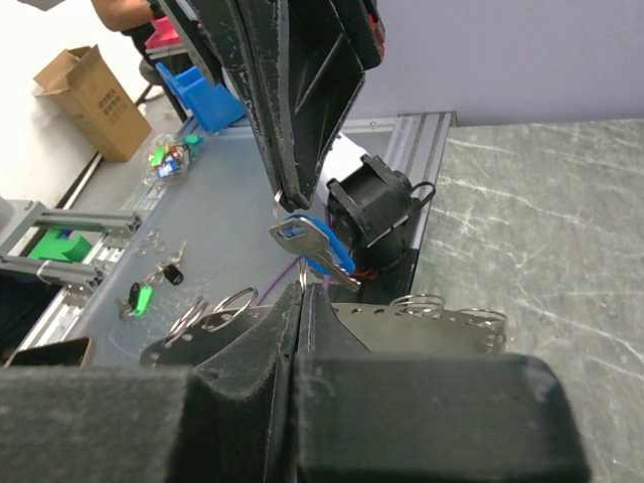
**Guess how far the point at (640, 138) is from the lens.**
Approximately 0.565m.

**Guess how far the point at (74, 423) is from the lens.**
Approximately 0.031m.

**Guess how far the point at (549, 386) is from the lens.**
Approximately 0.033m.

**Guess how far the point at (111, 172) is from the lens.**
Approximately 2.605m.

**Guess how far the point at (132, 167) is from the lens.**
Approximately 2.572m.

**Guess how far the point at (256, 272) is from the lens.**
Approximately 0.627m.

